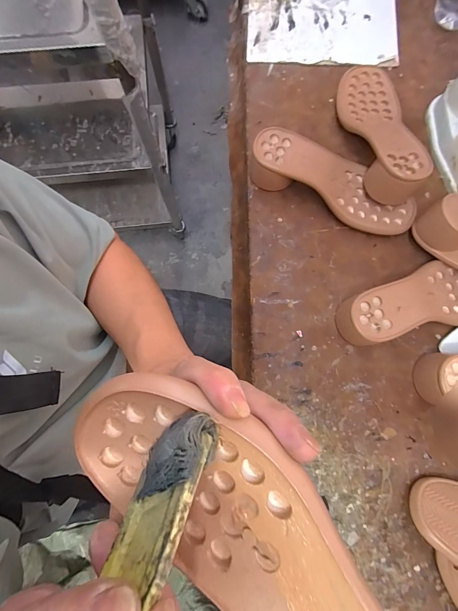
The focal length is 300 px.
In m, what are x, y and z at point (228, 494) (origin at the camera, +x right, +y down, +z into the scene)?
(0.000, 0.093, 0.148)

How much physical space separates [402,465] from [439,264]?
0.258 m

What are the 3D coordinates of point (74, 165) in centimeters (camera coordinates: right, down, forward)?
(-35.8, -32.5, 69.7)

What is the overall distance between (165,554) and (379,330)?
316 mm

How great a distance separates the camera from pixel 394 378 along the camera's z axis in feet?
1.244

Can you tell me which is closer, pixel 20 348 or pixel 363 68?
pixel 20 348

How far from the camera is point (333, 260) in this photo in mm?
410

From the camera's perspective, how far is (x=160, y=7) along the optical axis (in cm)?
128.2

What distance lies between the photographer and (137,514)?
0.127m

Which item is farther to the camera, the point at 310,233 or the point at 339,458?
the point at 310,233

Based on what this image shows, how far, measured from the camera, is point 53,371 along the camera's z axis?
0.783ft

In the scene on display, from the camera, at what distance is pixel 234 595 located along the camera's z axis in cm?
14.1

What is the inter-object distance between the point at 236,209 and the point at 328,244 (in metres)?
0.173

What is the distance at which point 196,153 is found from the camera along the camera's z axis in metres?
1.216

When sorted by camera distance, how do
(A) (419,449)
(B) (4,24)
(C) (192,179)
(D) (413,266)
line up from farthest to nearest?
(C) (192,179), (B) (4,24), (D) (413,266), (A) (419,449)

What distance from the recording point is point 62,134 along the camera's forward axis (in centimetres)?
72.0

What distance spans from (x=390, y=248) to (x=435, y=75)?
0.995 feet

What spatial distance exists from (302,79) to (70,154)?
0.550m

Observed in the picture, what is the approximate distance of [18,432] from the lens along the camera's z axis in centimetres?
23.1

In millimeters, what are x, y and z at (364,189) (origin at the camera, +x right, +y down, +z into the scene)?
(188, -161, 419)

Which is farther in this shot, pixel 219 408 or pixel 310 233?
pixel 310 233

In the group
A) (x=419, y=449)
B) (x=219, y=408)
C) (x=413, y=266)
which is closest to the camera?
(x=219, y=408)

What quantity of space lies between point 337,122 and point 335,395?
0.392 meters
